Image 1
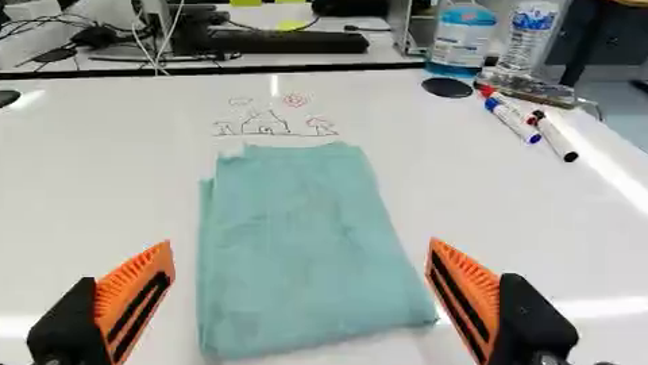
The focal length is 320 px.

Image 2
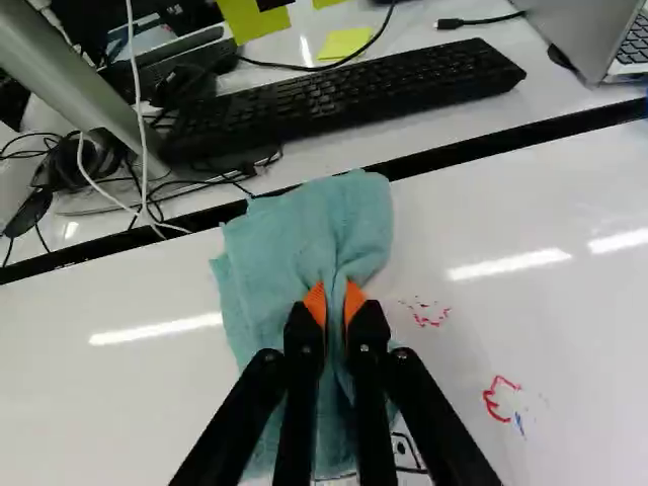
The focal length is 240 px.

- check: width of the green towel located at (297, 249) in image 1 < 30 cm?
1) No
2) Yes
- 2
